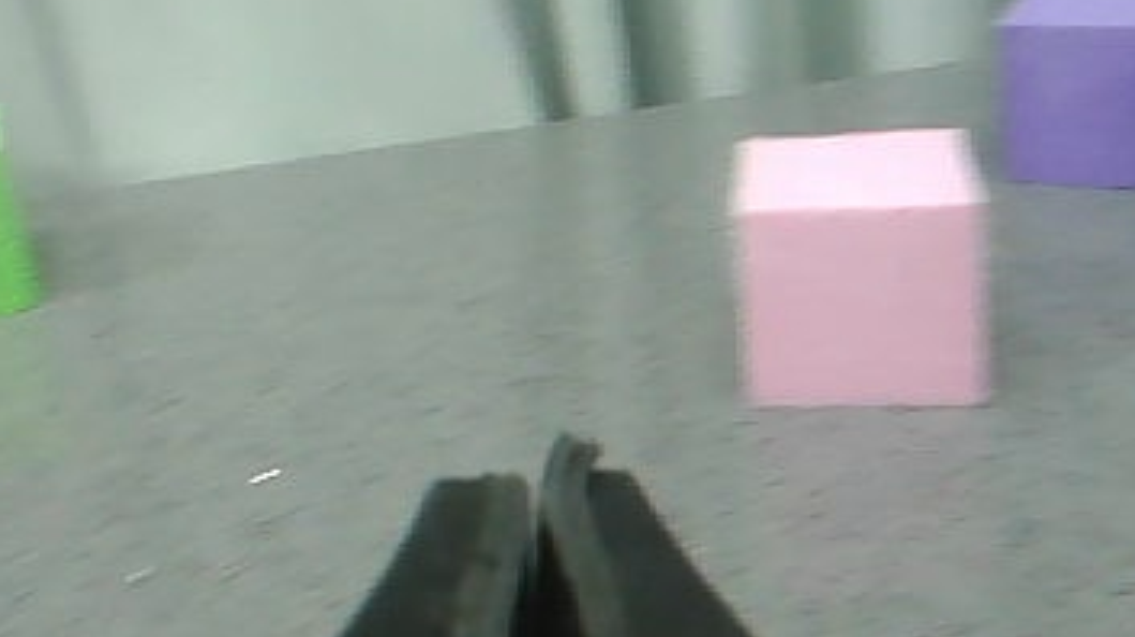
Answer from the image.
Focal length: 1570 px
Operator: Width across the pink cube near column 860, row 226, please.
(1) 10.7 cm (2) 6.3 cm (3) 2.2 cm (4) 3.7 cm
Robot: (2) 6.3 cm
